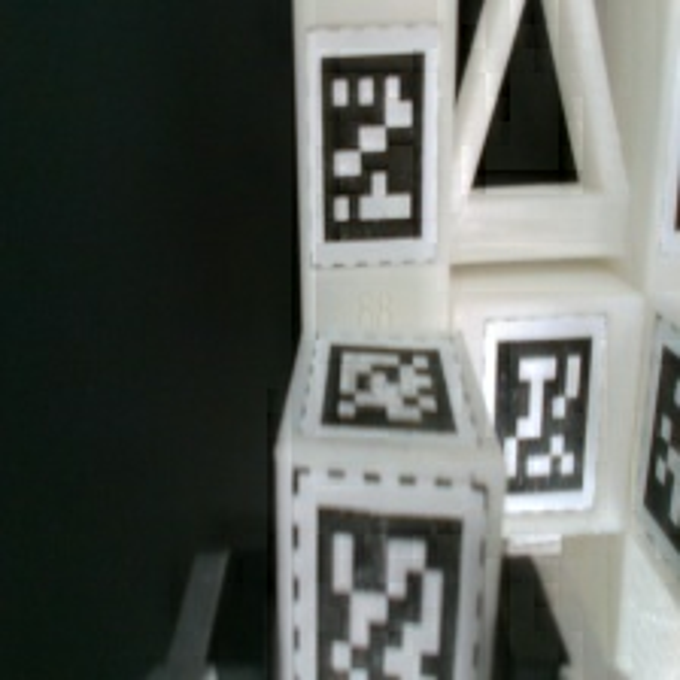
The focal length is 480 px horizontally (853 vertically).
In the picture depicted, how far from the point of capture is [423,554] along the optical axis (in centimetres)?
6.0

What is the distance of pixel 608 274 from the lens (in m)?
0.103

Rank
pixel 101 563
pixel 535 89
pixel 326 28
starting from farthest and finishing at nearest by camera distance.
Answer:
1. pixel 101 563
2. pixel 535 89
3. pixel 326 28

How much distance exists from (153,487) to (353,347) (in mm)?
166

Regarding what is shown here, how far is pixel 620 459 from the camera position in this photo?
0.335ft

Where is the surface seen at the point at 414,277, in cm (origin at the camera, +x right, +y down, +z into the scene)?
(1.4, -0.6, 9.5)

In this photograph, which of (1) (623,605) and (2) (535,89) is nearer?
(1) (623,605)

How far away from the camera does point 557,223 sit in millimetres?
103

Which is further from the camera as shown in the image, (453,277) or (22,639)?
(22,639)

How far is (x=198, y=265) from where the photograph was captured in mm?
199

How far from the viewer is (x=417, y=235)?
0.094 metres

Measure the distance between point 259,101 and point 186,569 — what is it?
0.407ft

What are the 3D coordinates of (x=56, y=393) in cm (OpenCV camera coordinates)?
(-12.4, 1.4, 20.7)

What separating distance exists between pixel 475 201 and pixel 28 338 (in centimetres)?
19.1

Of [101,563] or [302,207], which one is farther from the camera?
[101,563]

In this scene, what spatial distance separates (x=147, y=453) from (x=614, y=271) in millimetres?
186

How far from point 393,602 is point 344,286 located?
43mm

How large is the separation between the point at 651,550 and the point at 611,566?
0.045ft

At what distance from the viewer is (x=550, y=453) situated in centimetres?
10.2

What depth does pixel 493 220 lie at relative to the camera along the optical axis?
0.102 meters

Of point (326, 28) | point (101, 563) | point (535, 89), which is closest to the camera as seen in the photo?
point (326, 28)

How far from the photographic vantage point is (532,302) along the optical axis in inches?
3.84

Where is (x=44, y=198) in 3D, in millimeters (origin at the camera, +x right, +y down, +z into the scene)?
(-121, -31, 194)
